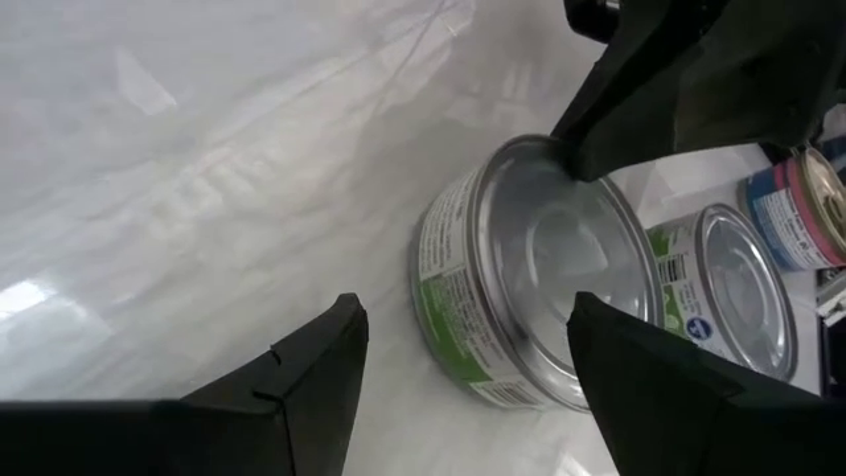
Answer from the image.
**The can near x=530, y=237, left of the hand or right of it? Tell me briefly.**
To center on the can near x=530, y=237, the arm must translate right.

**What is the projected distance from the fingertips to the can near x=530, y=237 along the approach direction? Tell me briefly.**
The gripper's remaining advance to be level with the can near x=530, y=237 is 25 mm.

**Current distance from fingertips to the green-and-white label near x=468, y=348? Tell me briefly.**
The gap between the jaw tips and the green-and-white label near x=468, y=348 is about 14 mm.

